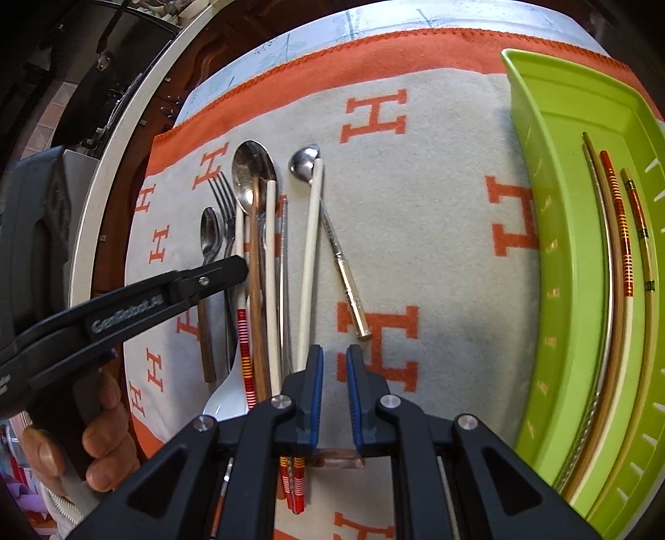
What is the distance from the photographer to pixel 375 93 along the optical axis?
13.9 centimetres

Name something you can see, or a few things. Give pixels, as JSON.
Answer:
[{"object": "lime-green slotted plastic tray", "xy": [553, 266]}]

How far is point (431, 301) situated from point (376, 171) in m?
0.079

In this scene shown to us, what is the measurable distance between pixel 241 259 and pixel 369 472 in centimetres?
15.3

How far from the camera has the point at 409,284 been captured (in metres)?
0.121

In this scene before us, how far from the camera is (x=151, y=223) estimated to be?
259 millimetres

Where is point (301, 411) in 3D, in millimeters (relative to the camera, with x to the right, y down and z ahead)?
(-10, 41, 75)

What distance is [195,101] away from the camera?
0.285 metres

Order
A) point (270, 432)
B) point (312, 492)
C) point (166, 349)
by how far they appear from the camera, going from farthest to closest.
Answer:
point (166, 349) > point (312, 492) > point (270, 432)

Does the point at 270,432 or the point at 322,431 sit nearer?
the point at 270,432

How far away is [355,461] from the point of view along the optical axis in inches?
4.52

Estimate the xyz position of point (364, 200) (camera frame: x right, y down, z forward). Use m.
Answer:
(0.017, -0.048, 0.135)

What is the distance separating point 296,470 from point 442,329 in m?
0.116

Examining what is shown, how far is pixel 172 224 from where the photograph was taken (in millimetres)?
229

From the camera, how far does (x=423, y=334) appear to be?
0.378ft

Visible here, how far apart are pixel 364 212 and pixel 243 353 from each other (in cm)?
10.9

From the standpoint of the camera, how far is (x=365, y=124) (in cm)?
14.0

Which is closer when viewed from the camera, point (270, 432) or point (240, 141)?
point (270, 432)
